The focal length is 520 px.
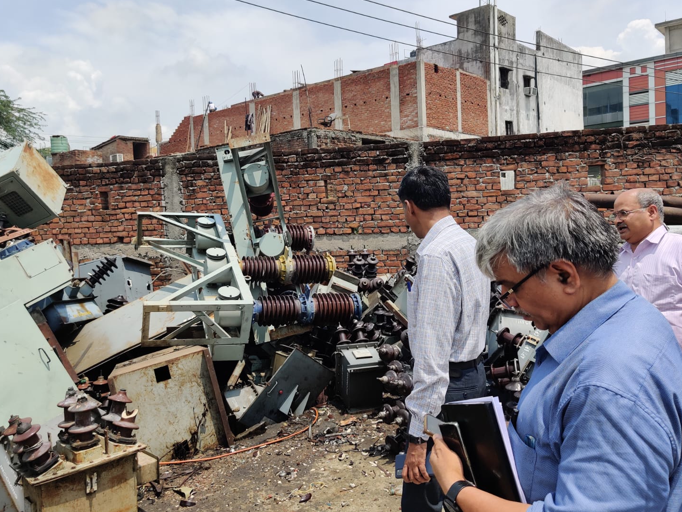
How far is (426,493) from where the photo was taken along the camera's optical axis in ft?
7.01

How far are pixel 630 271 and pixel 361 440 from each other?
244 centimetres

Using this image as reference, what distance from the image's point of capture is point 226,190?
5.91 meters

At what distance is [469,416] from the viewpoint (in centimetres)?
120

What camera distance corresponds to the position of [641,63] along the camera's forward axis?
29.9 meters

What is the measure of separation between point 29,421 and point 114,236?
550 centimetres

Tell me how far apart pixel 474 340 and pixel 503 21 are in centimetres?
2898

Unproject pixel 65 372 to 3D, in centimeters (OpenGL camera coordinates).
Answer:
(-207, -87, -392)

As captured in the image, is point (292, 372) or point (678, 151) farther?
point (678, 151)

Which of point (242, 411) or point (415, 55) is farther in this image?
point (415, 55)

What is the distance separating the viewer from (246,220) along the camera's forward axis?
19.4 feet

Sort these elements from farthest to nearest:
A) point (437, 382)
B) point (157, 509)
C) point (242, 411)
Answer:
point (242, 411) → point (157, 509) → point (437, 382)

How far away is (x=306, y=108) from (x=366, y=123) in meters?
3.79

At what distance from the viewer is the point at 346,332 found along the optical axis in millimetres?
5263

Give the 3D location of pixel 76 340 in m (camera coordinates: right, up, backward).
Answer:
(-2.53, -0.80, -4.98)

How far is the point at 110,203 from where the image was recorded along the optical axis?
8041mm

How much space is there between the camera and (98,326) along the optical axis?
504 centimetres

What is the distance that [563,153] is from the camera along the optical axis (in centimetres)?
691

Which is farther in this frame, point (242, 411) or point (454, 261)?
point (242, 411)

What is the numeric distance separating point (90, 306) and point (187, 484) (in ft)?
7.66

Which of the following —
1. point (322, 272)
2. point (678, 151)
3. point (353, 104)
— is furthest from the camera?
point (353, 104)

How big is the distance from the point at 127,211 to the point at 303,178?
110 inches

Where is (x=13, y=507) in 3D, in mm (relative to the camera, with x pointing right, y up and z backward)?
(-1820, -1396, -2915)
